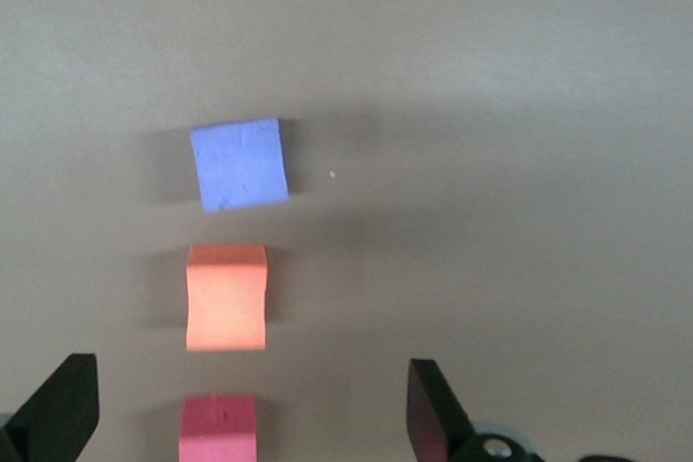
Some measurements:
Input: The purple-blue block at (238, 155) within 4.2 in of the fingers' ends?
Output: no
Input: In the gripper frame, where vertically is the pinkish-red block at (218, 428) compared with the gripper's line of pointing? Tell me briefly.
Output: Should be 5.9 in down.
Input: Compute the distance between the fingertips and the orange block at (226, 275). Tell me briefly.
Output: I'd put it at 8.8 in.
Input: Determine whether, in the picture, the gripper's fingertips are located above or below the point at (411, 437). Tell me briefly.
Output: In the picture, the gripper's fingertips are above the point at (411, 437).
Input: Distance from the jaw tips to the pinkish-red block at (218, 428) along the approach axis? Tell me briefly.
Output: Around 9.5 in forward.
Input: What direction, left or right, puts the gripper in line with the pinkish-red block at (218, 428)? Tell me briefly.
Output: Left.
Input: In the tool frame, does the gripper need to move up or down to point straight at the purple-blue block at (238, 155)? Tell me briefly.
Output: Move the gripper up.
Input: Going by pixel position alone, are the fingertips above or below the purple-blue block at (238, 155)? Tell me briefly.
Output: In the camera image, the fingertips are below the purple-blue block at (238, 155).
